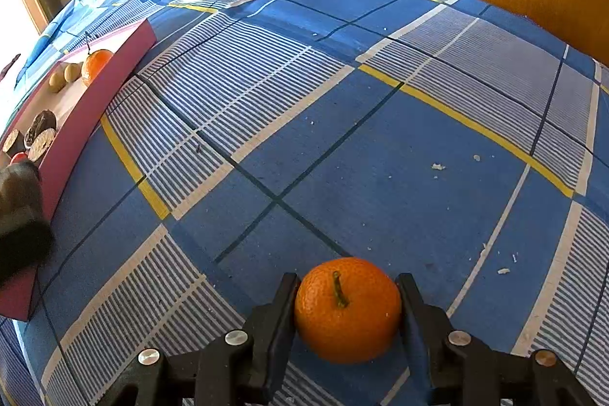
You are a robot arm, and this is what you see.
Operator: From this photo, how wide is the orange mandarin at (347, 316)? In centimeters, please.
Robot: 3.6 centimeters
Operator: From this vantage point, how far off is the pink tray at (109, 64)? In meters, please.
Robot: 0.177 meters
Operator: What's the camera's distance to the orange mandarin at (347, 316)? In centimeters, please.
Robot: 8.9 centimeters
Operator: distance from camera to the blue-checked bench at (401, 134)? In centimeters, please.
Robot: 16.4 centimeters
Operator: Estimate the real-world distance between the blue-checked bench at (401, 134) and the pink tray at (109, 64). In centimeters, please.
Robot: 25.0 centimeters
